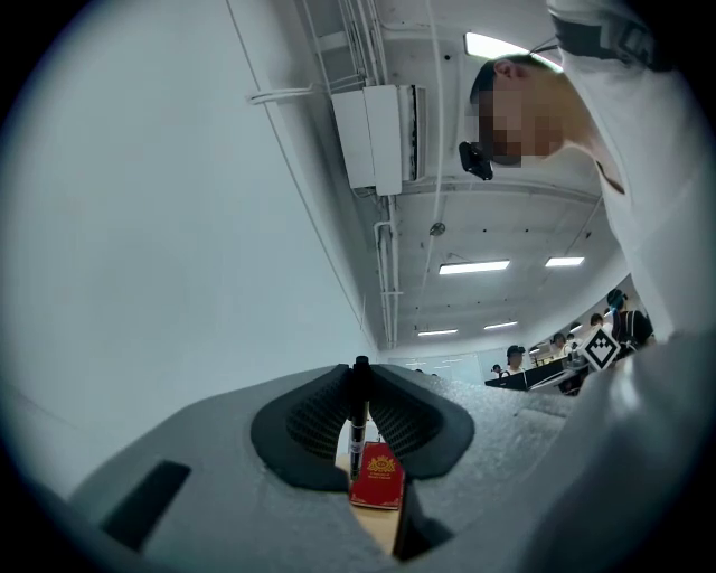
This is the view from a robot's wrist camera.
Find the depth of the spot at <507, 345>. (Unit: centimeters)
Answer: Approximately 445.0cm.
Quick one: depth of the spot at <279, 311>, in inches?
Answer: Looks like 27.4in.
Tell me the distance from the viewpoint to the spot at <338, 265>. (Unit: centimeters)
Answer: The spot at <338, 265> sits about 157.4cm away.
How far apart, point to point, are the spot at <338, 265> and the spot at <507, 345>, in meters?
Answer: Best guess: 6.444m.
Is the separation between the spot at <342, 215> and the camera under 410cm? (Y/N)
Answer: Y
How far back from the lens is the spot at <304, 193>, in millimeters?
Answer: 942mm.
